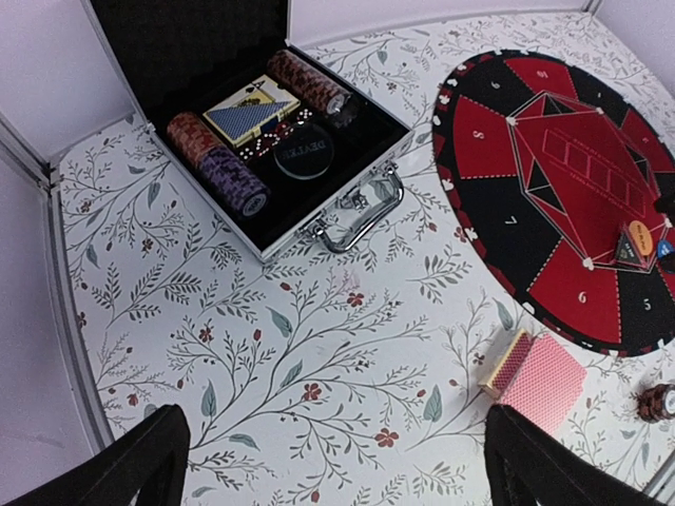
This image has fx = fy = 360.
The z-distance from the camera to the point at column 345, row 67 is 17 inches.
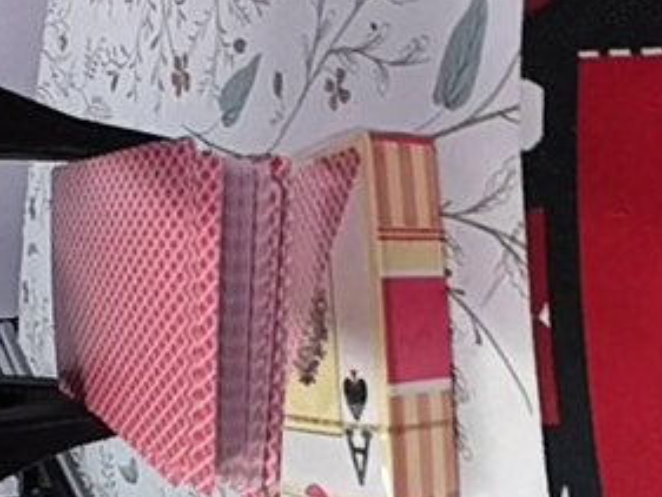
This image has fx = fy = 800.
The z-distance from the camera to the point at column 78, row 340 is 7 inches.
